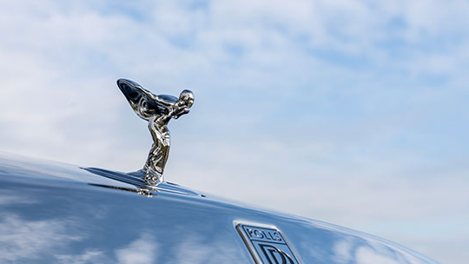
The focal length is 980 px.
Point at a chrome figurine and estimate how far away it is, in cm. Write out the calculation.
Position in the image: (155, 124)
Edge pixels: (153, 94), (157, 184)
Size in pixels = √((157 − 153)² + (184 − 94)²) = 90 px
Actual size ≈ 7.3 cm
Distance = focal length × actual size ÷ size in pixels = 980 × 7.3 ÷ 90 = 79.5 cm
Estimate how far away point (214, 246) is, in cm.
64.4
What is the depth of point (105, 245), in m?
0.599
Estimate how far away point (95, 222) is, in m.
0.608
